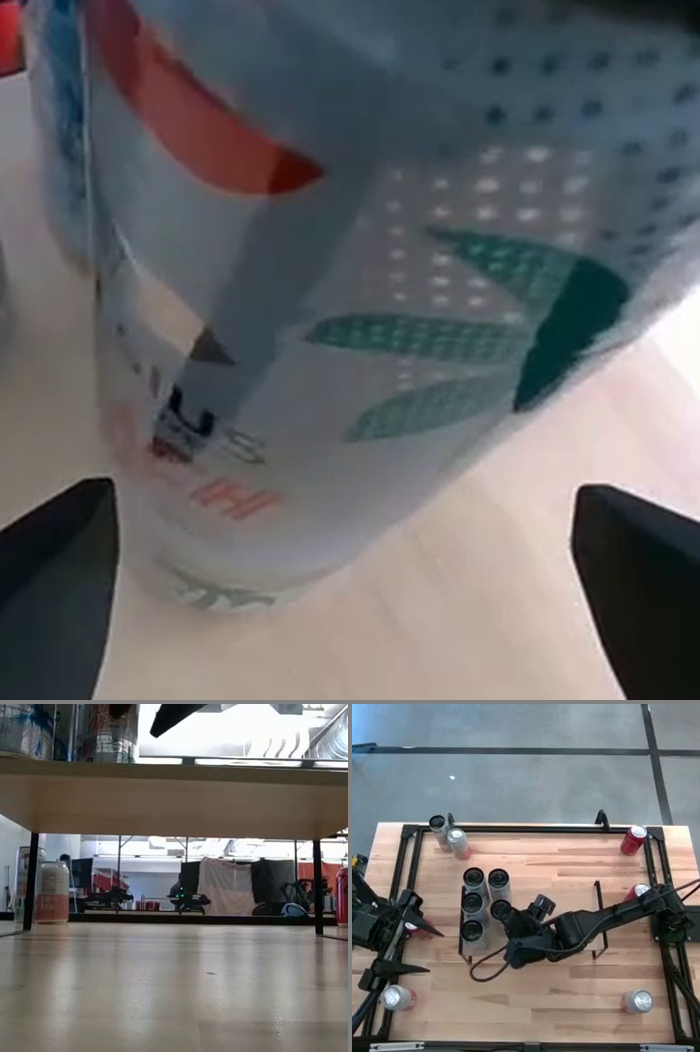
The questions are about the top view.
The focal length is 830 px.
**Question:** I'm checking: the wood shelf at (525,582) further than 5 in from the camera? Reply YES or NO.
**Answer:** YES

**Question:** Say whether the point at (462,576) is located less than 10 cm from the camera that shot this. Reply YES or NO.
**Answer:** NO

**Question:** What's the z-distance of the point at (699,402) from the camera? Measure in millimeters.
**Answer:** approx. 220 mm

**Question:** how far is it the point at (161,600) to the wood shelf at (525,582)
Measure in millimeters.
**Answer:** approx. 81 mm

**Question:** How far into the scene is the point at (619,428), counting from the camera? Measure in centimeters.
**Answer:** approx. 21.1 cm

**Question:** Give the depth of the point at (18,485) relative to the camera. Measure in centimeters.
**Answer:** approx. 16.8 cm

